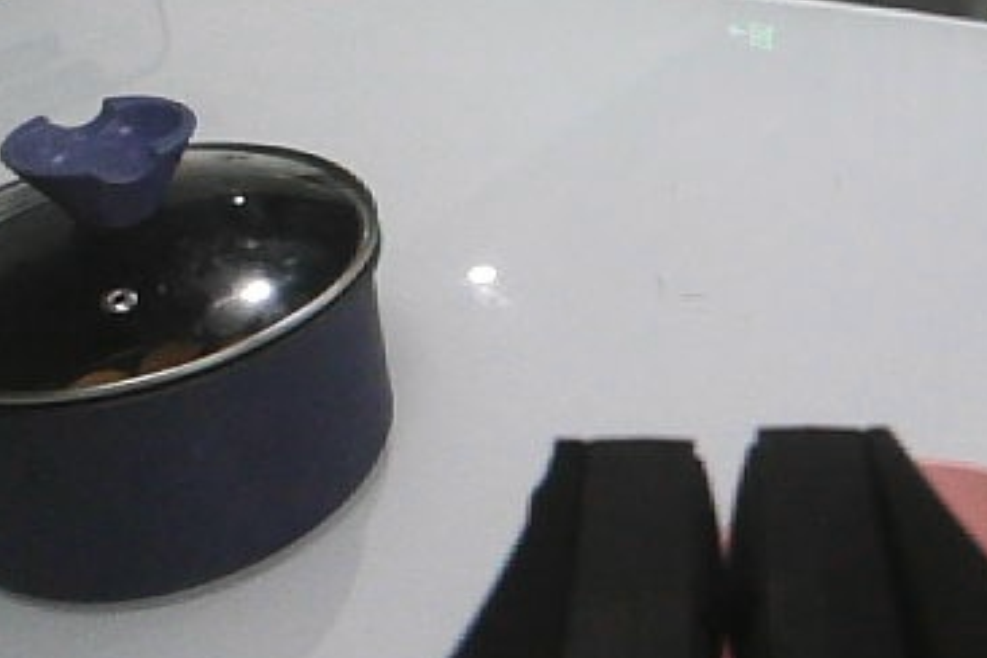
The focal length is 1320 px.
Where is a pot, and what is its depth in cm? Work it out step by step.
Pixel: (122, 351)
Edge pixels: (114, 101), (114, 600)
Size in the image = 600 - 101 = 499 px
Actual size: about 17.0 cm
Depth = focal length * actual size / size in the image = 1320 * 17.0 / 499 = 45.0 cm
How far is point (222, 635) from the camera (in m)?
0.431
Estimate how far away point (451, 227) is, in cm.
67.1
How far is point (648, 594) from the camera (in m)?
0.092
